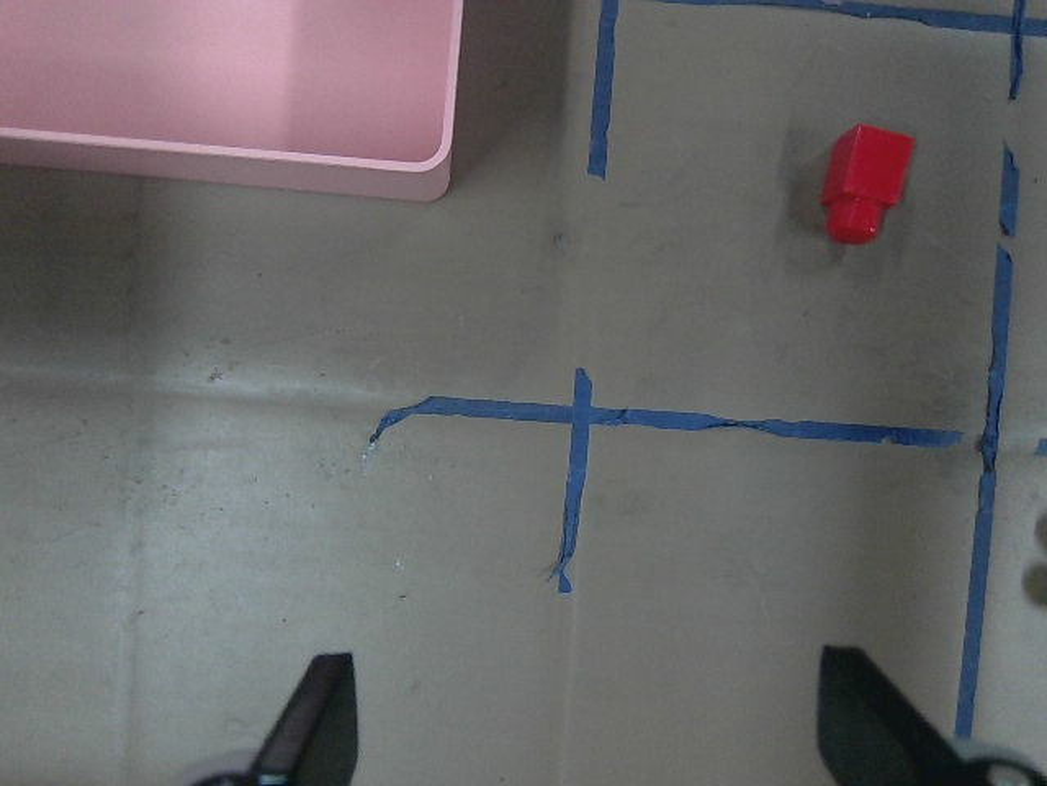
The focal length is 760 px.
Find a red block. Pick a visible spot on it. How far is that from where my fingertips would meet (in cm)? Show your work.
Where the fingertips would meet: at (582, 667), depth ≈ 16.0 cm
Red block: at (871, 156), depth ≈ 39.9 cm
Ahead = object depth - fingertip depth = 39.9 - 16.0 = 23.9 cm
Right of the fingertips ≈ 16.9 cm
Down from the fingertips ≈ -18.2 cm
Distance = √(ahead² + right² + down²) = √(23.9² + 16.9² + (-18.2)²) = 34.5 cm
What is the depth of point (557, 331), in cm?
43.1
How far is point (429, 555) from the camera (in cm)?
43.3
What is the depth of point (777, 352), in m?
0.435
